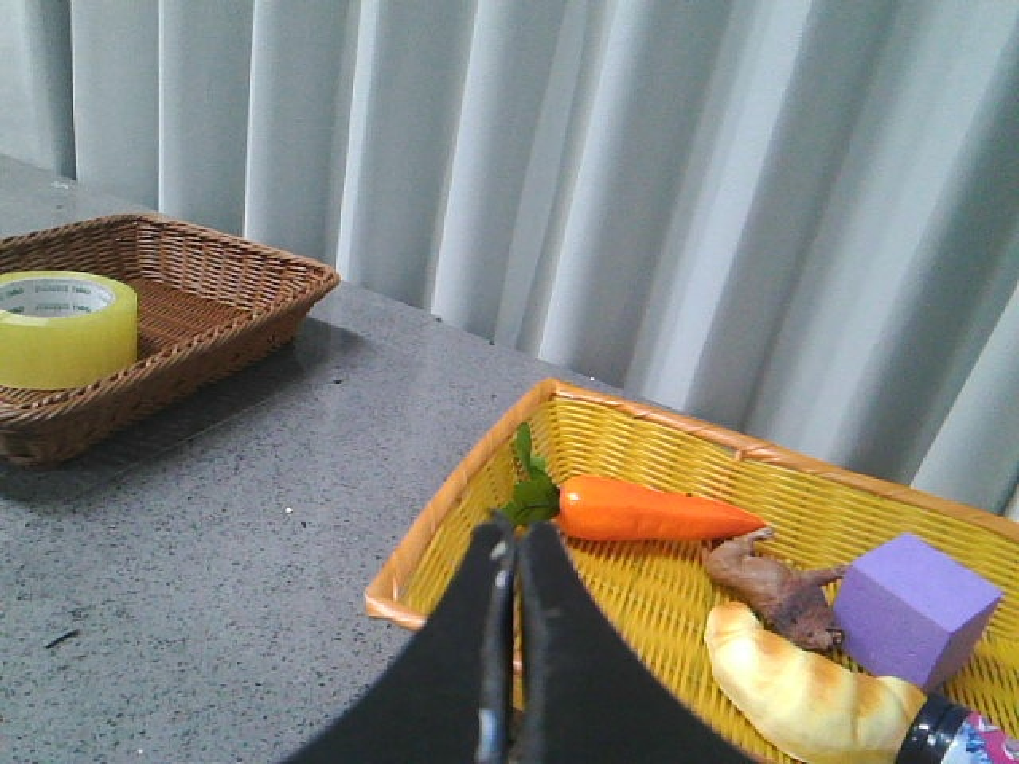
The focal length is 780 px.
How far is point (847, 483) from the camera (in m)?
0.529
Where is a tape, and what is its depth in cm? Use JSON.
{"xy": [69, 322], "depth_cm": 53.6}
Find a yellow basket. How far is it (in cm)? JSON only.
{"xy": [830, 513], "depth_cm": 53.1}
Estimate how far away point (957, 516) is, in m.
0.505
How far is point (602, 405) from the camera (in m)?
0.580
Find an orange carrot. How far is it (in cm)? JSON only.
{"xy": [599, 508], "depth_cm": 49.5}
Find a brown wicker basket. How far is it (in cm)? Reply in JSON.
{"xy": [225, 298], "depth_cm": 73.2}
